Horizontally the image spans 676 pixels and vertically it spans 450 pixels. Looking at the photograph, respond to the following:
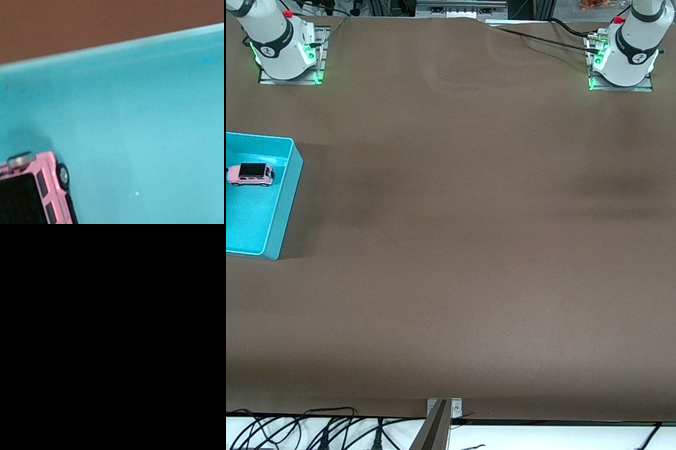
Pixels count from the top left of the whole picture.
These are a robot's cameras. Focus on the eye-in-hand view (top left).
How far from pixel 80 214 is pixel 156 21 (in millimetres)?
163

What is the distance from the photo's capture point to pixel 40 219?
1.038 feet

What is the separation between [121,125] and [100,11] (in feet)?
0.292

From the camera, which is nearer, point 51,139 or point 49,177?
point 49,177

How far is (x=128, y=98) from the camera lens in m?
0.334

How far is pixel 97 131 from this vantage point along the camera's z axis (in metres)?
0.343

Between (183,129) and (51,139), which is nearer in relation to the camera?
(183,129)

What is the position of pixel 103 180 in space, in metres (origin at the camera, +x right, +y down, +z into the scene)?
(-0.006, 0.053, 0.347)

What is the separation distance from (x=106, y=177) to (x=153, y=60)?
0.323 ft

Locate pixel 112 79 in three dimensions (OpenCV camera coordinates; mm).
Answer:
(1, -26, 334)

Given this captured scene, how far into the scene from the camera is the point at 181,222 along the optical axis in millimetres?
338

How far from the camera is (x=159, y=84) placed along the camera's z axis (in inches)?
12.86

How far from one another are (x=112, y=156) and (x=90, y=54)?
0.110m

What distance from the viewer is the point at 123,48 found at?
9.63 inches

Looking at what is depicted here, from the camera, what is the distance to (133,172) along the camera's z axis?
1.119ft

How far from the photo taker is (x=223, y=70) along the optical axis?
31.5 centimetres

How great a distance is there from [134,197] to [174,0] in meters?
0.155

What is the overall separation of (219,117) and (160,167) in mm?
59

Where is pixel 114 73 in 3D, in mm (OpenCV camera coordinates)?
(2, -30, 332)

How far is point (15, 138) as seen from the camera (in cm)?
35.9
